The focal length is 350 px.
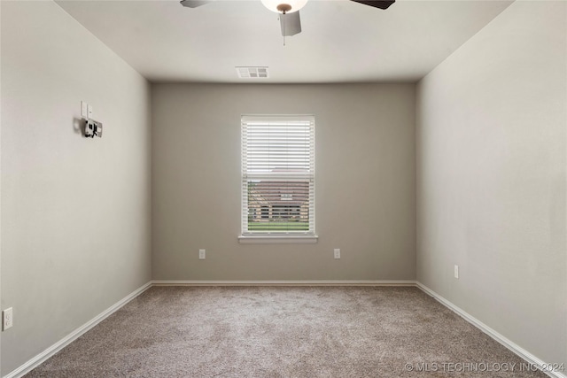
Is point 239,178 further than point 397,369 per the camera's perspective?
Yes

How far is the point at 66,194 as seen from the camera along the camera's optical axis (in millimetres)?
2654

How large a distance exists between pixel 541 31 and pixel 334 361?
2587 millimetres

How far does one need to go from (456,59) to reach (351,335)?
274 cm

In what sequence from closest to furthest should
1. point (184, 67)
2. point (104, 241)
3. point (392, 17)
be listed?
1. point (392, 17)
2. point (104, 241)
3. point (184, 67)

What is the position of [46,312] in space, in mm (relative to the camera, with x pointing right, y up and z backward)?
(-1665, -871, -2438)

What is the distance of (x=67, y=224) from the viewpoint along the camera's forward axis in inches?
105

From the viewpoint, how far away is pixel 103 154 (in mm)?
3215

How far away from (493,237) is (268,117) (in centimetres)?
281

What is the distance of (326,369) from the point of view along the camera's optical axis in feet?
7.40

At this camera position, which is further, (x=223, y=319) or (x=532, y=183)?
(x=223, y=319)

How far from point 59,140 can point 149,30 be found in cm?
117

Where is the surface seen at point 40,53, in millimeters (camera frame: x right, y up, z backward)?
(-1663, 927, -2373)

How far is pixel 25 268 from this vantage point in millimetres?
2236

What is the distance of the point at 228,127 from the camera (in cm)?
439

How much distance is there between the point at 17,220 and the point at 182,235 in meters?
2.27

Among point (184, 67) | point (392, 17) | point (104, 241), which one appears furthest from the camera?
point (184, 67)

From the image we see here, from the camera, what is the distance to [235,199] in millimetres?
4383

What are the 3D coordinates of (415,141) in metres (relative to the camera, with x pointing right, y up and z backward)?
(1.67, 0.61, -4.39)

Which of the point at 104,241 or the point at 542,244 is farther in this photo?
the point at 104,241

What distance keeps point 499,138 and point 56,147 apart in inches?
131

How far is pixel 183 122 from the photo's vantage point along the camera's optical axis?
173 inches

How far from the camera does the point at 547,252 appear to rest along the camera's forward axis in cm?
222
